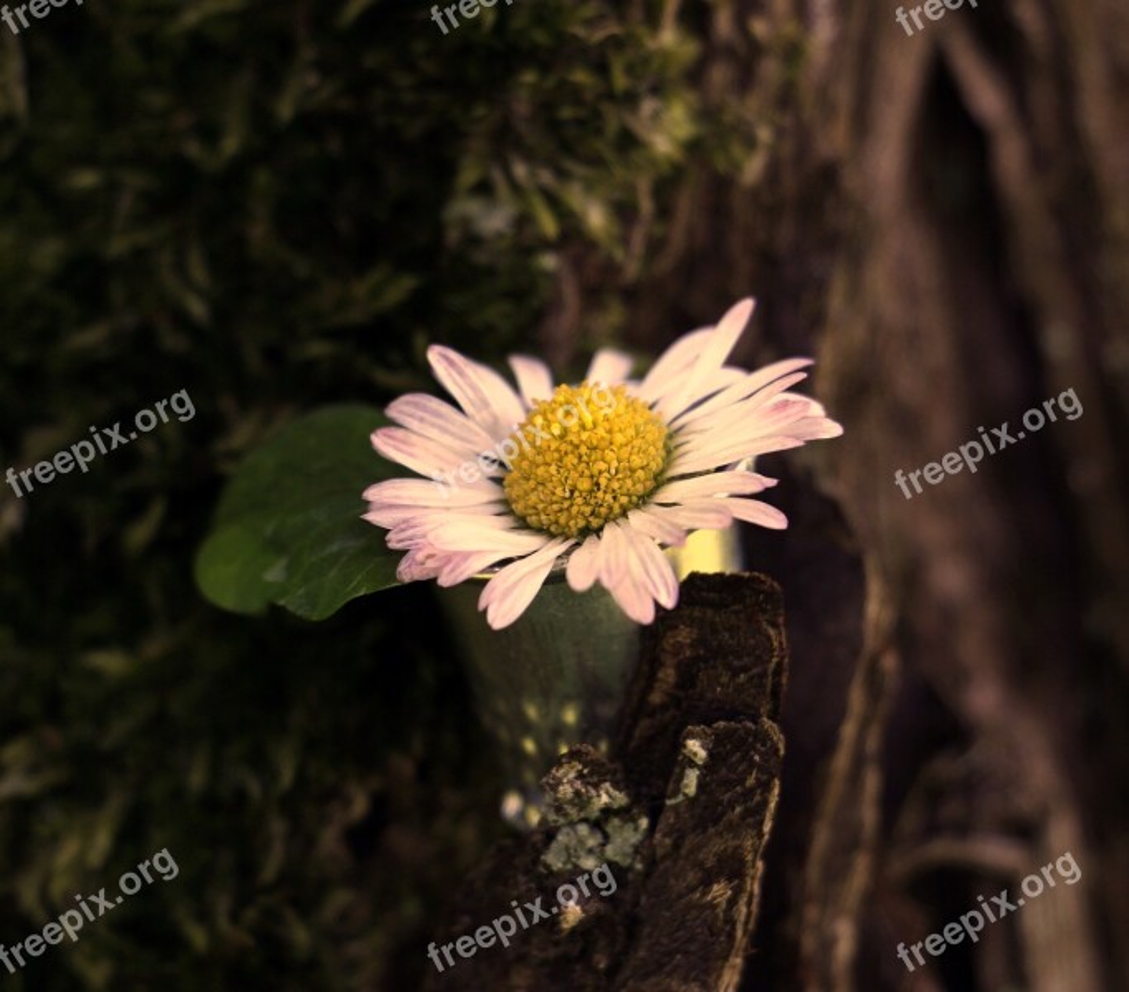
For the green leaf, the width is 1.3 cm.
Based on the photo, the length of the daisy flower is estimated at 2.4 cm.
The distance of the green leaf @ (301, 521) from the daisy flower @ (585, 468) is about 1.8 cm.
